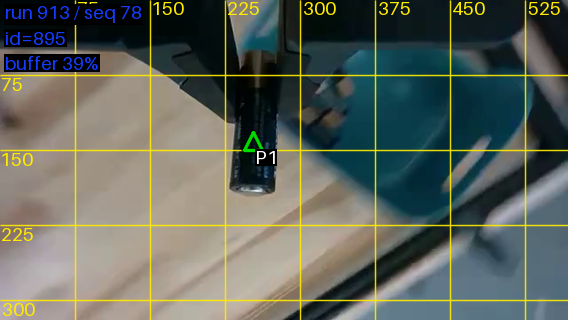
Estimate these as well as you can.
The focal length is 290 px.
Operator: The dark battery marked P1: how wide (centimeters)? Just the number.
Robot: 1.3
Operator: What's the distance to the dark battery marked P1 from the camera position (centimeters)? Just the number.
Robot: 8.5
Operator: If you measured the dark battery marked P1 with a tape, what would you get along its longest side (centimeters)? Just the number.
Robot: 4.7
